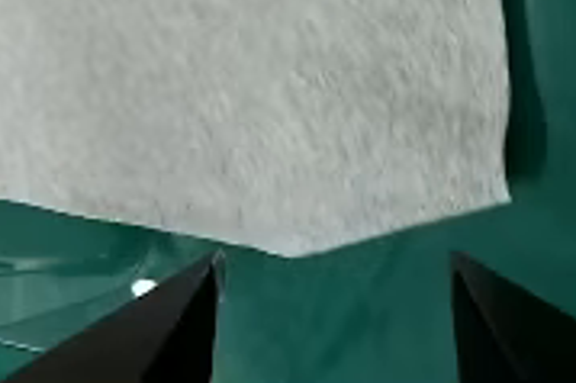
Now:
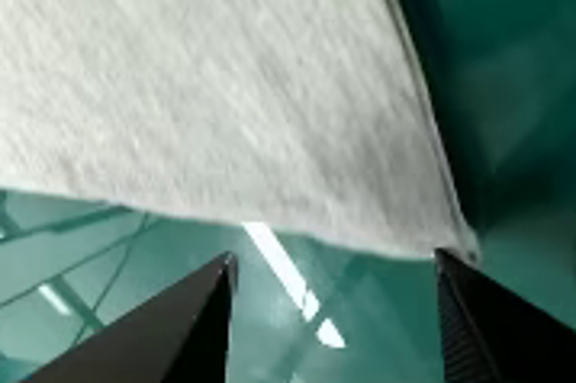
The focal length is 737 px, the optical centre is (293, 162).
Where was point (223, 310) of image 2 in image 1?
on the gripper
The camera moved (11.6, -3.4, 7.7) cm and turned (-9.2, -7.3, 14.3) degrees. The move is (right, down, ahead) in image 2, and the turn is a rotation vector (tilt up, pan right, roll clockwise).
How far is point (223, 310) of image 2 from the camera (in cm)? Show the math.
In image 1: it moves with the camera, so can't triangulate
Estimated depth: about 15.6 cm
